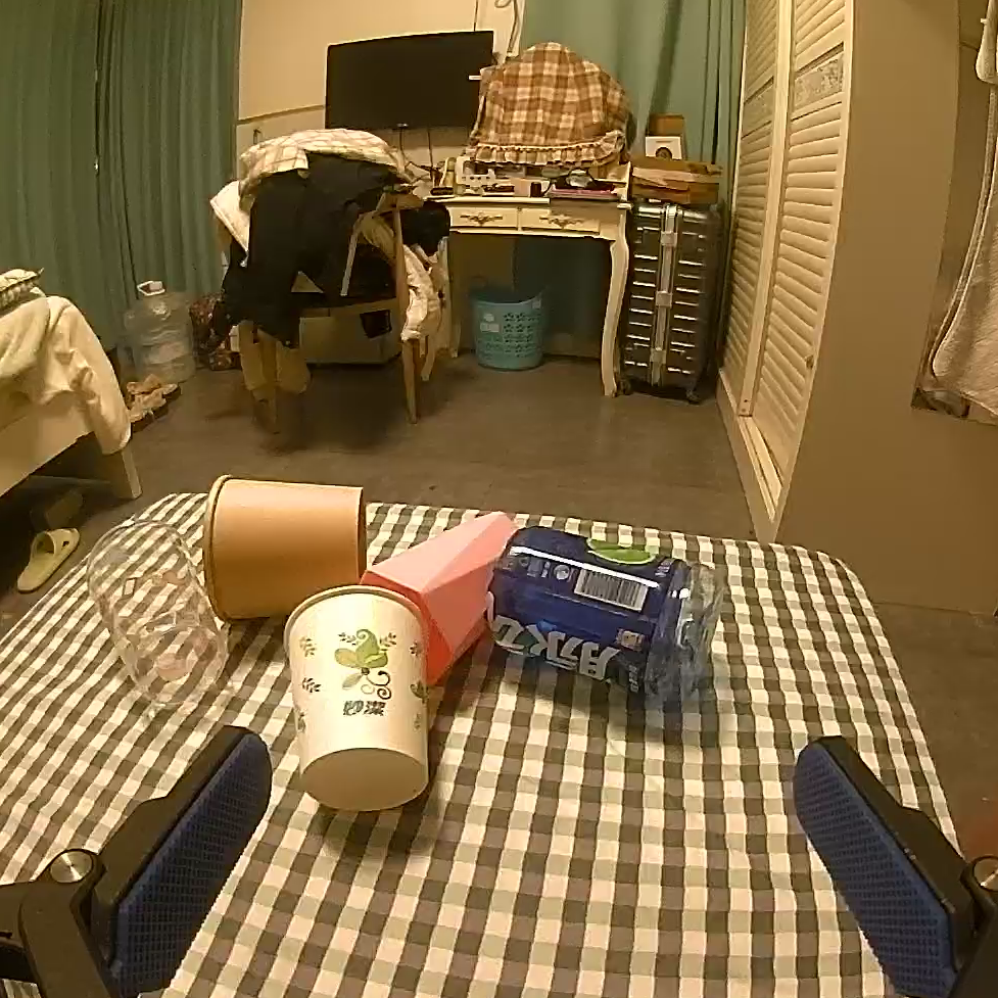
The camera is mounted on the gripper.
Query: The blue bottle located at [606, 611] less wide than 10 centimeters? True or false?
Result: True
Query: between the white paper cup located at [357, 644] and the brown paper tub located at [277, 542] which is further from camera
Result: The brown paper tub
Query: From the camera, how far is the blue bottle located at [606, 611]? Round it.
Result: 29 centimeters
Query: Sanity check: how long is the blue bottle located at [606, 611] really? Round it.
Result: 11 centimeters
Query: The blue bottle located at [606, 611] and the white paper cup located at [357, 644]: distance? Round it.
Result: 11 centimeters
